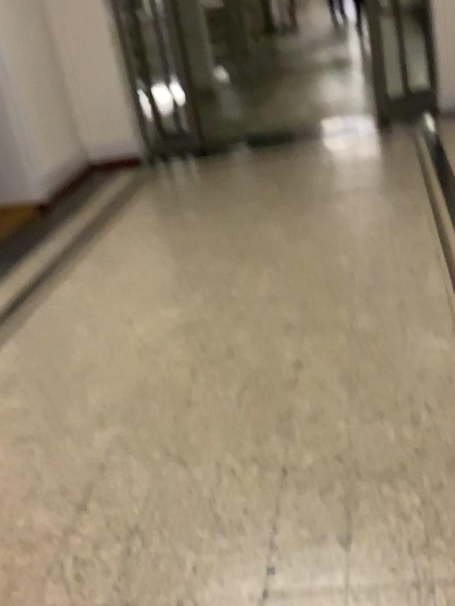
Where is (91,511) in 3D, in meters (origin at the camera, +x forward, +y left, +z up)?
(2.61, 0.40, -0.61)

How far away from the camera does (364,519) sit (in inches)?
90.9

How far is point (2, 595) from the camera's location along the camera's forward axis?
230 centimetres

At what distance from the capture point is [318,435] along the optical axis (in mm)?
2799

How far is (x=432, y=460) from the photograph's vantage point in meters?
2.55

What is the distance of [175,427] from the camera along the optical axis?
3.03 meters

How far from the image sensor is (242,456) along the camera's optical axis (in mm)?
2746

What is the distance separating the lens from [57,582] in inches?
90.2

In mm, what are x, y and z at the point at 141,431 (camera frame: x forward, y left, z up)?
(3053, 291, -435)

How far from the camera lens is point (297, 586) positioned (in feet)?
6.83

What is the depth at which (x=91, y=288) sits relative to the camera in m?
4.45

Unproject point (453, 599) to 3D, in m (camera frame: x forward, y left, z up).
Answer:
(1.91, -0.49, -0.65)
